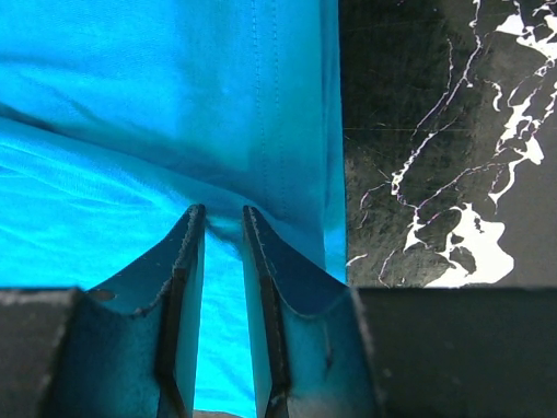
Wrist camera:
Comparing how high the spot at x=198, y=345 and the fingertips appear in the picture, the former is lower.
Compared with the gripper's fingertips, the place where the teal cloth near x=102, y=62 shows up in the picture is higher.
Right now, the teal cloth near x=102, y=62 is 6.9cm from the gripper tips.
